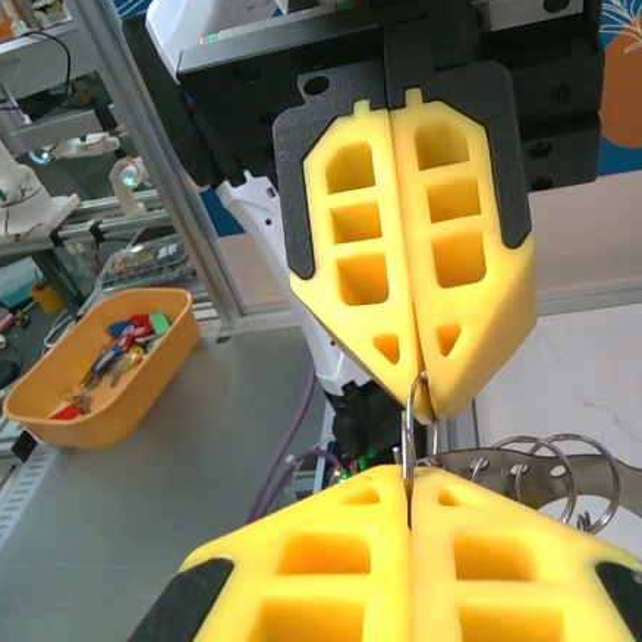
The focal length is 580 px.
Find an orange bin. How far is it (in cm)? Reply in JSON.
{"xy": [119, 406], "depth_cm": 66.6}
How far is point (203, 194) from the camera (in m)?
0.756
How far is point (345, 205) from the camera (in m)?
0.117
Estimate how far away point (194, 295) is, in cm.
90.2
